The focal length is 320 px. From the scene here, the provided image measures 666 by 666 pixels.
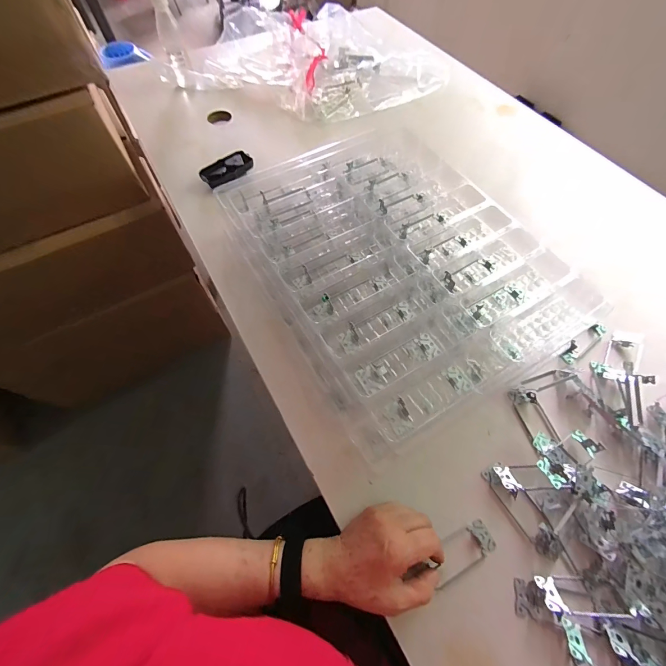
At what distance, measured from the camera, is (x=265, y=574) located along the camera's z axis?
331 mm

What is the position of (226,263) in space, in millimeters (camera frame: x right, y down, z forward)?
(-187, -122, 560)

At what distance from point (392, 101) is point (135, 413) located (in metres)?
1.12

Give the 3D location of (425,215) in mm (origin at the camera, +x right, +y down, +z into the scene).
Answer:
(143, -180, 491)

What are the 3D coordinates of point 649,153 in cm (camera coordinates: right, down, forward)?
(113.7, -64.5, 114.3)

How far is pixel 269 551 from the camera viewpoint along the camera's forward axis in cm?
34.8

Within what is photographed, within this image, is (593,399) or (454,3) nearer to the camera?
(593,399)

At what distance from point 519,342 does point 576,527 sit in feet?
0.78

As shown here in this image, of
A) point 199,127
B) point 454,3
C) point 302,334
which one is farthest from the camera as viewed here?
point 454,3

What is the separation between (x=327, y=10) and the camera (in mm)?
853

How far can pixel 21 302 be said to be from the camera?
0.83 metres

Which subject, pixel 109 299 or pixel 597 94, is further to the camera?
pixel 597 94

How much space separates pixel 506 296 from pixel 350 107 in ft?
2.09

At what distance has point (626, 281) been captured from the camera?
0.55 meters

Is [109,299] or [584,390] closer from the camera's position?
[584,390]

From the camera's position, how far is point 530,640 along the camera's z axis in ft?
1.14

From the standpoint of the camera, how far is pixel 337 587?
0.32 m

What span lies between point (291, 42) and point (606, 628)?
1.26 meters

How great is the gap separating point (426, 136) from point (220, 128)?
0.49 metres

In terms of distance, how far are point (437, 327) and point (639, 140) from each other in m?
1.41

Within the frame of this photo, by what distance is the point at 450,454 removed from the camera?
418mm

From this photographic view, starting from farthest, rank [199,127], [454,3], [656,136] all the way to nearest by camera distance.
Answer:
[454,3] > [656,136] > [199,127]

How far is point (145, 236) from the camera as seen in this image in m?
0.85
